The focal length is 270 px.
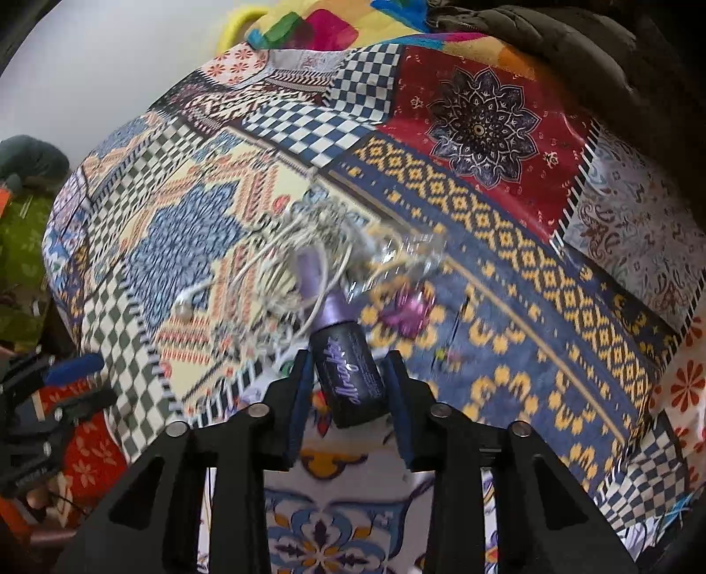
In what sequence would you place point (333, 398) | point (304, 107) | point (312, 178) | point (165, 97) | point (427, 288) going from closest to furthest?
point (333, 398) < point (427, 288) < point (312, 178) < point (304, 107) < point (165, 97)

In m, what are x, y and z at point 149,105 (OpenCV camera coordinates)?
(-0.431, -0.411, 0.374)

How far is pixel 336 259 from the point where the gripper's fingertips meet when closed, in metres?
0.057

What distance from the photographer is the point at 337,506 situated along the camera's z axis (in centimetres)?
10.6

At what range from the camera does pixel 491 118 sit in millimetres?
179

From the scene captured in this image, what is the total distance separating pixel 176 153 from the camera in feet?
0.823

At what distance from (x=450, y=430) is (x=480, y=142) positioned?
0.239 metres

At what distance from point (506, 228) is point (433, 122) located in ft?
0.518

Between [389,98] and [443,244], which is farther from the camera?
[389,98]

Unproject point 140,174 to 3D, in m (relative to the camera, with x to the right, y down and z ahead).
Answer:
(-0.266, -0.153, 0.257)

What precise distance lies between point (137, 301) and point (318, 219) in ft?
0.535

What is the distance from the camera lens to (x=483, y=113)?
0.179 m

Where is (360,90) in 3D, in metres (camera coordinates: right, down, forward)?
(0.019, -0.237, 0.257)

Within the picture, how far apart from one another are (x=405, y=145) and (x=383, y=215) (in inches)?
2.72

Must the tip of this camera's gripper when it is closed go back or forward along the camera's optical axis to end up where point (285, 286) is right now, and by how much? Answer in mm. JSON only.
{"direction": "forward", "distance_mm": 24}

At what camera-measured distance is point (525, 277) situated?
5.05 inches

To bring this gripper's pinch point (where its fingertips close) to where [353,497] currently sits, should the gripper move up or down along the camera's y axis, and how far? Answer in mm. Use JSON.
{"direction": "down", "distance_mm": 66}

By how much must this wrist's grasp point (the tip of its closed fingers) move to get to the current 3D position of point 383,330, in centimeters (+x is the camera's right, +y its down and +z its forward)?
(1.8, -1.7, 0.5)

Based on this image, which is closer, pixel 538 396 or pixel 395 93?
pixel 538 396

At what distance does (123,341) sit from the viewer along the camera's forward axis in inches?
6.53

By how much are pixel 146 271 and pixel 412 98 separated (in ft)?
0.988

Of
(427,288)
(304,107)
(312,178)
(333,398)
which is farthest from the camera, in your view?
(304,107)

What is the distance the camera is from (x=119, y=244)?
21.4 cm

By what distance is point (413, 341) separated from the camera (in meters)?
0.130

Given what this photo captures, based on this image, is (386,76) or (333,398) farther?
(386,76)

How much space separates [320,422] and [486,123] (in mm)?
262

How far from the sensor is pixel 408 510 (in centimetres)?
10.0
